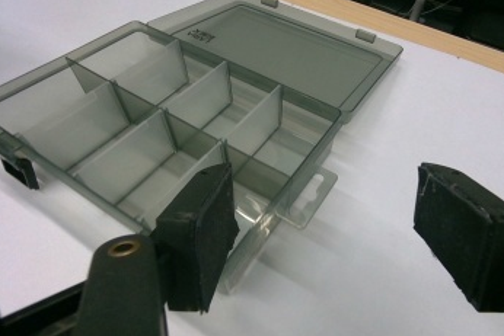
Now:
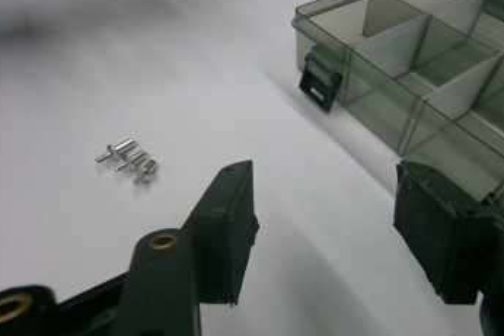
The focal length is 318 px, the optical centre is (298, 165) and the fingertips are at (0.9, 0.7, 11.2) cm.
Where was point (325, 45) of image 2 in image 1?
out of view
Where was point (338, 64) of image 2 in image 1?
[16, 151]
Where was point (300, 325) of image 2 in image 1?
out of view
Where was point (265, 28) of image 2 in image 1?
out of view
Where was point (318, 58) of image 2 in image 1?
out of view
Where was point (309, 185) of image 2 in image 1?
[11, 269]
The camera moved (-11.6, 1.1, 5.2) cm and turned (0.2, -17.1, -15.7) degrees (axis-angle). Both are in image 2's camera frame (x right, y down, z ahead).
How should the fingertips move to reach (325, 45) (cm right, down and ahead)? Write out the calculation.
Same point in image 1: out of view, so can't triangulate
Depth ≈ 17.3 cm
Right of the camera = (x − centre x) × depth / focal length = (325 − 298) × 17.3 / 318 = 1.5 cm
Down from the camera = (y − centre y) × depth / focal length = (45 − 165) × 17.3 / 318 = -6.5 cm
From the fingertips = (right, down, depth) − fingertips = (1.5, -6.5, 17.3) − (0.9, 0.7, 11.2) = (0.6, -7.2, 6.1) cm
Would closing now pinch that exact spot? no
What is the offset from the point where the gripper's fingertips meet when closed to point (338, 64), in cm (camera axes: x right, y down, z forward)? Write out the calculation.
Same point in image 1: (16, 151)
Lens distortion: small
Corrected for the turn = (16, 151) rotated by (-0.2, 17.1, 15.7) degrees = (163, 103)
Parallax in x = 163 − 338 = -175 px
Pixels from centre = 163 − 298 = -135 px
Depth = (focal length × move right − pixels from centre × move ahead) / parallax = (318 × (-11.6) − (-135) × 5.2) / (-175) = (-3688.8 − (-702)) / (-175) = -2986.8 / (-175) = 17.1 cm
Right of the camera = (x − centre x) × depth / focal length = (338 − 298) × 17.1 / 318 = 2.2 cm
Down from the camera = (y − centre y) × depth / focal length = (64 − 165) × 17.1 / 318 = -5.4 cm
From the fingertips = (right, down, depth) − fingertips = (2.2, -5.4, 17.1) − (0.9, 0.7, 11.2) = (1.3, -6.1, 5.9) cm
Would closing now pinch that exact spot? no
